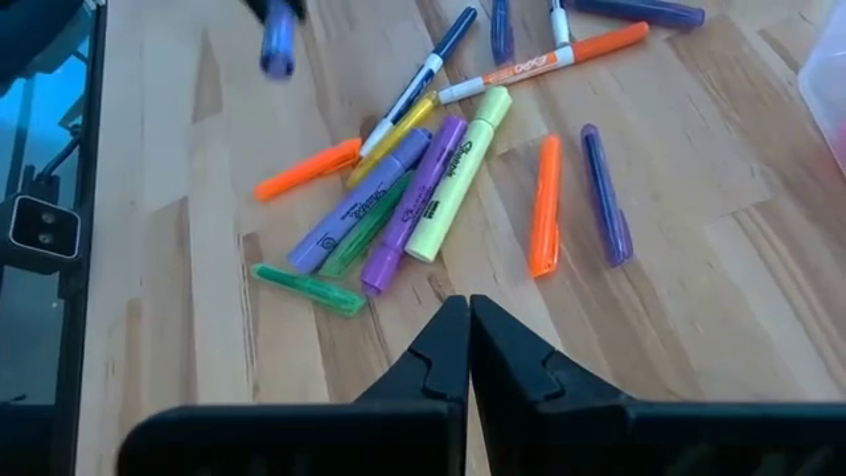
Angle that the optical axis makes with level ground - 62 degrees
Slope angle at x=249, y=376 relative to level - 0 degrees
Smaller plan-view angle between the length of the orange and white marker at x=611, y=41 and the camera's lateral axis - 8 degrees
